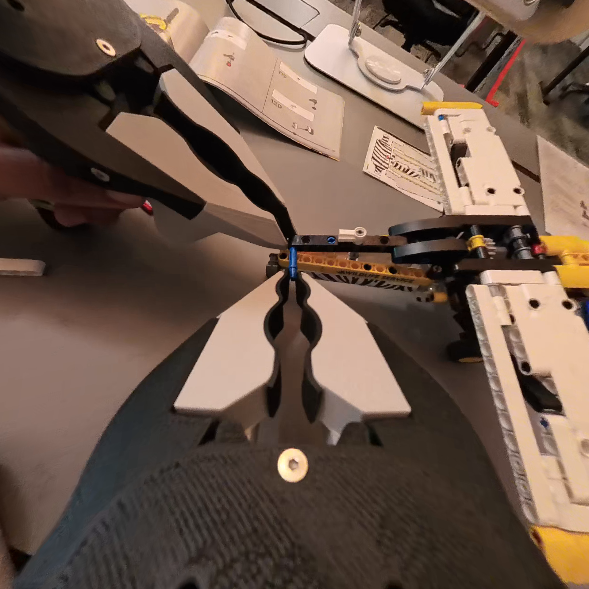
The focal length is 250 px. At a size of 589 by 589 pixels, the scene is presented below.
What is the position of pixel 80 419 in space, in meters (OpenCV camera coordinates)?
(-0.116, 0.068, 0.133)

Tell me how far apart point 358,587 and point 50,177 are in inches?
6.24

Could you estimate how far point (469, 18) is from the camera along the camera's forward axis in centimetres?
154.2

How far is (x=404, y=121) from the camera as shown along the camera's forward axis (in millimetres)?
362

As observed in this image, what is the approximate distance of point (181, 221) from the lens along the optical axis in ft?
0.444

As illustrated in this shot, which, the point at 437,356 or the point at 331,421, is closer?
the point at 331,421

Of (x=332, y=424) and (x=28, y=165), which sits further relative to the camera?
(x=28, y=165)

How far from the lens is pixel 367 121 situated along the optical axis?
0.333 metres

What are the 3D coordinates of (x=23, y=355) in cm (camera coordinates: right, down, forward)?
(-15.1, 3.4, 13.7)

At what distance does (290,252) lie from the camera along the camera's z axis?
0.509ft

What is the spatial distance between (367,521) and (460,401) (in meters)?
0.209

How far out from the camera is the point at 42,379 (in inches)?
5.33

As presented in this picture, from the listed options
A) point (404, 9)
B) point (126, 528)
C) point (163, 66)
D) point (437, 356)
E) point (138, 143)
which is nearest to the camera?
point (126, 528)

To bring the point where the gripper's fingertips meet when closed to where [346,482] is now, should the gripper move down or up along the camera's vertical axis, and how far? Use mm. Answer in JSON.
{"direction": "down", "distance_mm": 51}

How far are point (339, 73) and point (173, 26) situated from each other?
21.7cm

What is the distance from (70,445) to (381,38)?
2.291 feet

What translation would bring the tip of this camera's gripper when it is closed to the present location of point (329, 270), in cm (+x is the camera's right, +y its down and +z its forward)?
(2.3, -0.2, 1.0)

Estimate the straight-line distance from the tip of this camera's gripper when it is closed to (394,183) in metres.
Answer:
0.220

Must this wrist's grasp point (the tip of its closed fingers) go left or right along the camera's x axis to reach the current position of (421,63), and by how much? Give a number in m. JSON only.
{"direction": "right", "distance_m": 0.237}

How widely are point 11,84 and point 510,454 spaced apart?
0.224m

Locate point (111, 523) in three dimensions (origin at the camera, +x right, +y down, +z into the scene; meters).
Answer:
(-0.031, 0.039, 0.042)

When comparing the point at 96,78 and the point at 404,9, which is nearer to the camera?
the point at 96,78

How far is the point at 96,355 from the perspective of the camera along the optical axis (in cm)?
14.7

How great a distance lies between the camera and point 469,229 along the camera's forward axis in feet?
0.505

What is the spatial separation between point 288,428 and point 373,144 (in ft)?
1.105

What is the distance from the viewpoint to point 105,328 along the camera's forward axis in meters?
0.154

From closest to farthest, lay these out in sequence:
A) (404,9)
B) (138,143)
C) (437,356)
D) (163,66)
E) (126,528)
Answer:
(126,528), (138,143), (163,66), (437,356), (404,9)
